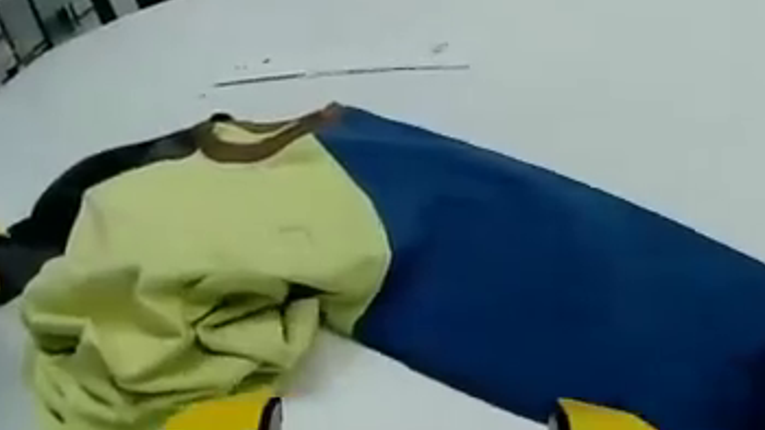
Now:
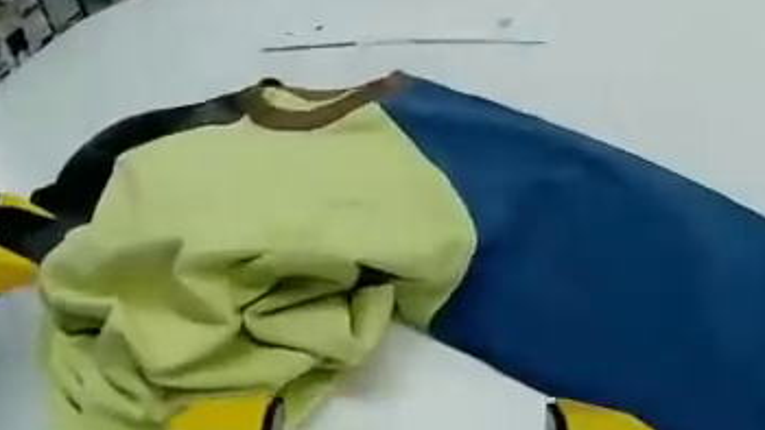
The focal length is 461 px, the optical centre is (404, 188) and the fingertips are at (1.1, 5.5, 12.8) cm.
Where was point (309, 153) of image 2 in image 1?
[253, 184]
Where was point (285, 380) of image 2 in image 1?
[232, 383]
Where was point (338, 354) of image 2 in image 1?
[274, 359]
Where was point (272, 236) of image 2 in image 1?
[217, 260]
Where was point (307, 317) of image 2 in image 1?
[248, 328]
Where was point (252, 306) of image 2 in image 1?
[203, 321]
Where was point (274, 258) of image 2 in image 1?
[217, 278]
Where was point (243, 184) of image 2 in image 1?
[196, 214]
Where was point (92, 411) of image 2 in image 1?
[73, 420]
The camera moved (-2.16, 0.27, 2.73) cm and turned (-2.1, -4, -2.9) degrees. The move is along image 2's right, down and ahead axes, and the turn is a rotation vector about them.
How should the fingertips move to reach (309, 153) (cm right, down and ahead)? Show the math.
Same point in image 1: (253, 184)
Lens distortion: too large to triangulate
Depth ≈ 28.6 cm
Right of the camera = (x − centre x) × depth ÷ focal length = (309 − 404) × 28.6 ÷ 461 = -5.9 cm
Down from the camera = (y − centre y) × depth ÷ focal length = (153 − 188) × 28.6 ÷ 461 = -2.2 cm
Offset = (right, down, depth) − fingertips = (-5.9, -2.2, 28.6) − (1.1, 5.5, 12.8) = (-7.0, -7.7, 15.8) cm
Between the fingers? no
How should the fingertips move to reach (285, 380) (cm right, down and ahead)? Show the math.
Same point in image 1: (232, 383)
Lens distortion: too large to triangulate
Depth ≈ 16.5 cm
Right of the camera ≈ -4.7 cm
Down from the camera ≈ 7.6 cm
Offset = (right, down, depth) − fingertips = (-4.7, 7.6, 16.5) − (1.1, 5.5, 12.8) = (-5.8, 2.1, 3.7) cm
Between the fingers? no
